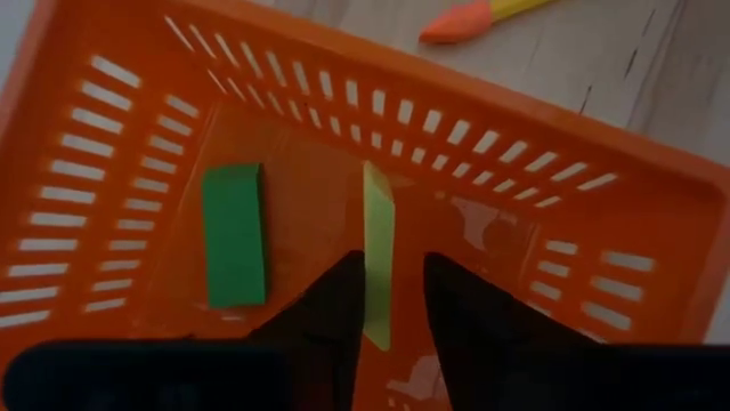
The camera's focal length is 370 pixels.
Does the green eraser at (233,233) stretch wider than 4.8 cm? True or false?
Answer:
False
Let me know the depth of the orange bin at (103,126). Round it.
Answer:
About 10 cm
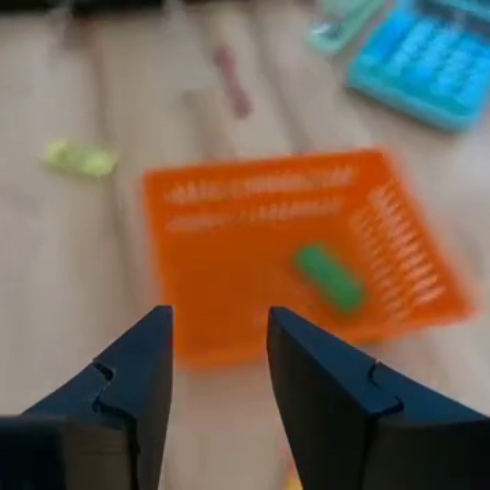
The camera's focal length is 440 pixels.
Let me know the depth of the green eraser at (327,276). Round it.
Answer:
About 27 cm
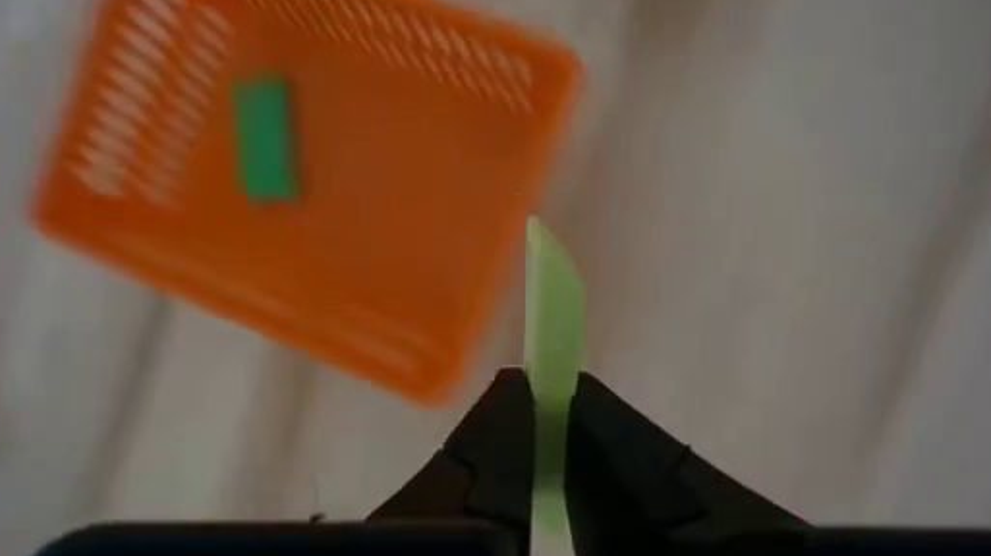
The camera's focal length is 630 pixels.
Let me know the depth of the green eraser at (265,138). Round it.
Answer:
About 24 cm
